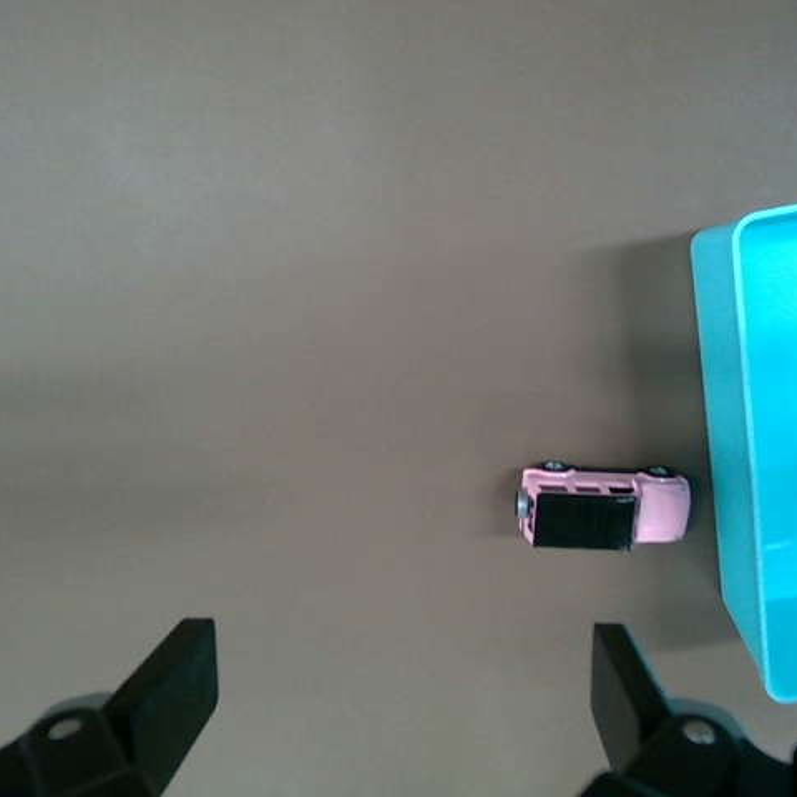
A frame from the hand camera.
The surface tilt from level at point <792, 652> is 86 deg.
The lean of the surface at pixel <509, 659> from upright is 90 deg.
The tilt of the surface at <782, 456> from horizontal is 1 deg.
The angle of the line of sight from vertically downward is 15 deg.
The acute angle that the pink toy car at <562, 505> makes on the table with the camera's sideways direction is 1 deg.
